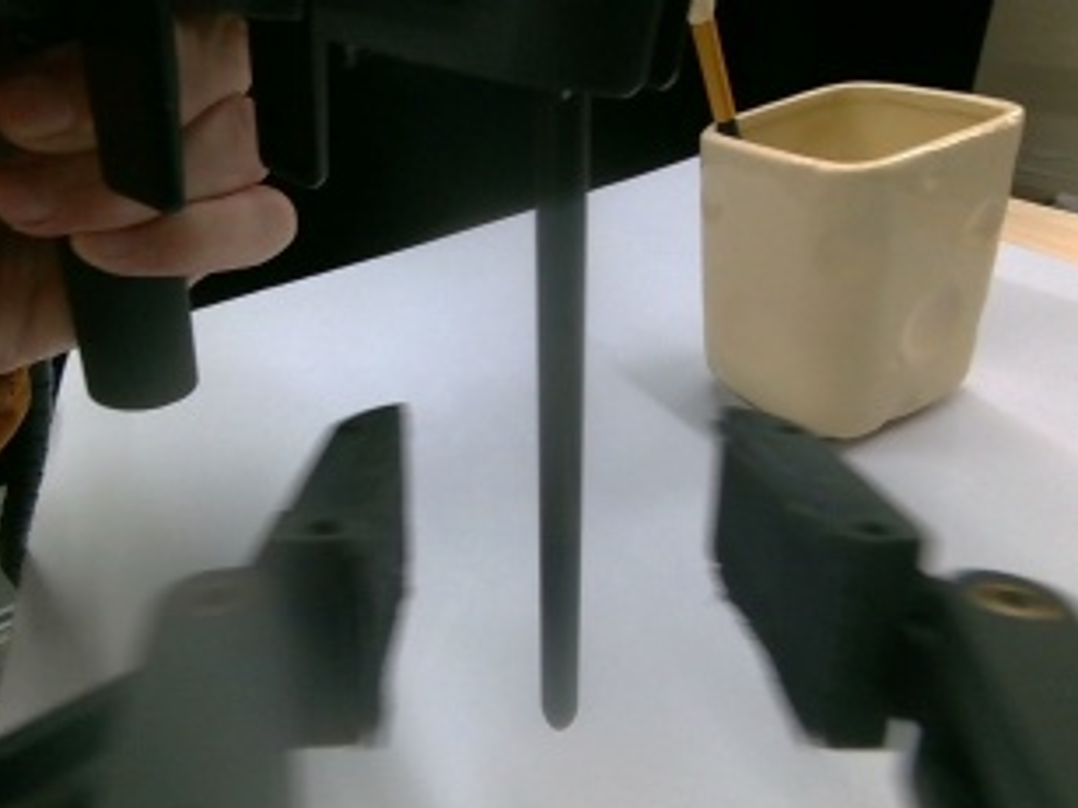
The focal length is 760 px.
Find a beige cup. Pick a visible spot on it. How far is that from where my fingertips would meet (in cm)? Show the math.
Where the fingertips would meet: pixel (555, 462), depth: about 11.2 cm
Beige cup: pixel (859, 176), depth: about 22.6 cm
Ahead = object depth - fingertip depth = 22.6 - 11.2 = 11.4 cm
Right of the fingertips: about 10.0 cm
Down from the fingertips: about -7.9 cm
Distance = sqrt(ahead^2 + right^2 + down^2) = sqrt(11.4^2 + 10.0^2 + (-7.9)^2) = 17.1 cm
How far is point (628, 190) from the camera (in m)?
0.57
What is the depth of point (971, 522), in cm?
24.8
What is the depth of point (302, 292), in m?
0.51
